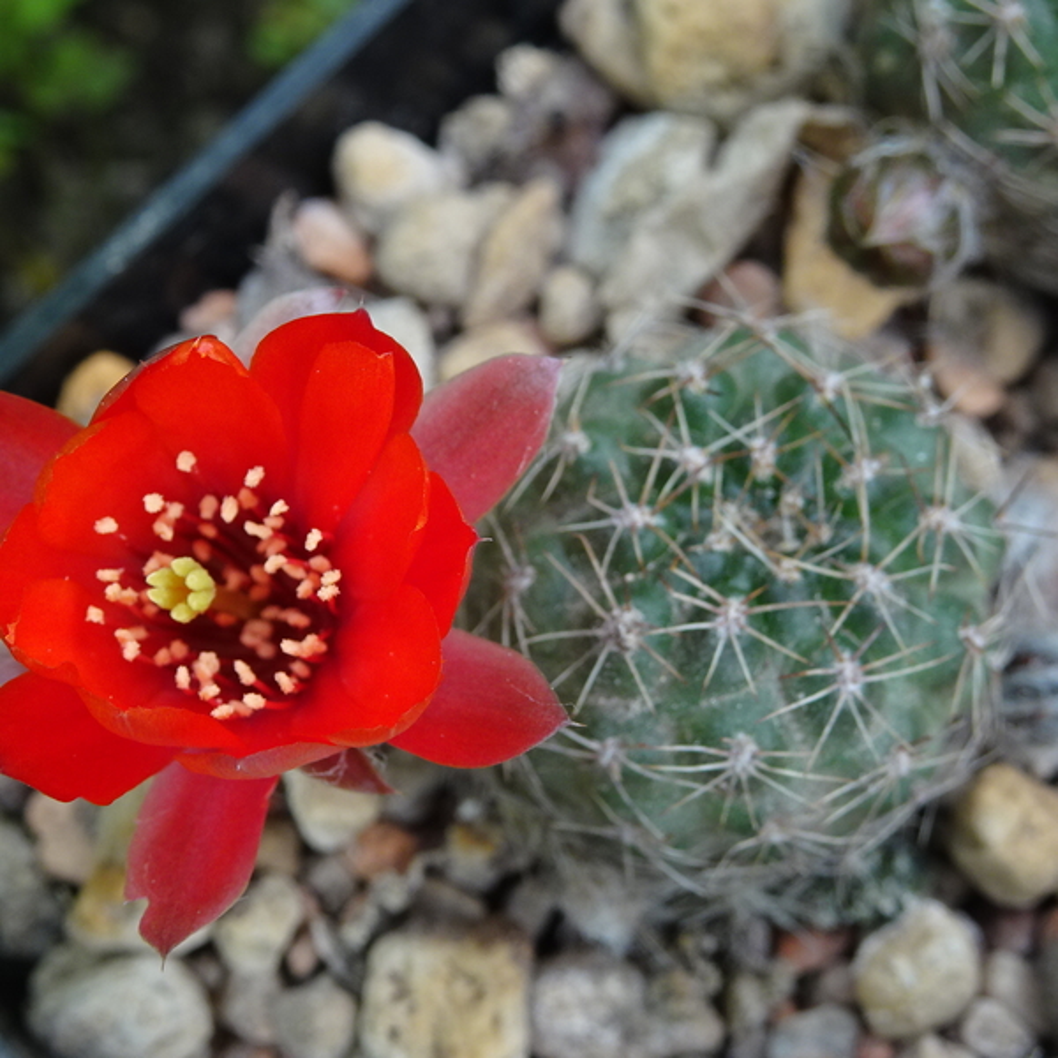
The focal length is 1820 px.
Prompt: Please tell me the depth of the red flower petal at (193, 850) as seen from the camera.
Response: 10.9 centimeters

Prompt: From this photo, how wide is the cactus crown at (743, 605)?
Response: 3.6 centimeters

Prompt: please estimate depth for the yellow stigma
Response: 11.6 centimeters

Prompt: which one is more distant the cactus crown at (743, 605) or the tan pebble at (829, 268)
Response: the tan pebble

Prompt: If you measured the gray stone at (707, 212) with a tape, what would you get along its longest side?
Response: 2.5 centimeters

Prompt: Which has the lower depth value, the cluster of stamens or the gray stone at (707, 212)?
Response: the cluster of stamens

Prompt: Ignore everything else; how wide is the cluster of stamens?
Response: 1.7 centimeters

